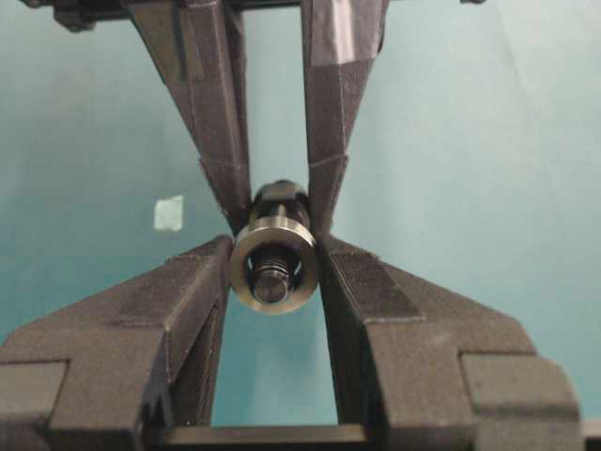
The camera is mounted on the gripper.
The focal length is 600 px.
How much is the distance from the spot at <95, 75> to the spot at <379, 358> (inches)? Around 8.7 inches.
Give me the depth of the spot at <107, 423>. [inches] Around 2.5 inches.
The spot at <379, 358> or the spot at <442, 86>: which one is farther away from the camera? The spot at <442, 86>.
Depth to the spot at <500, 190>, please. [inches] Around 9.7 inches.
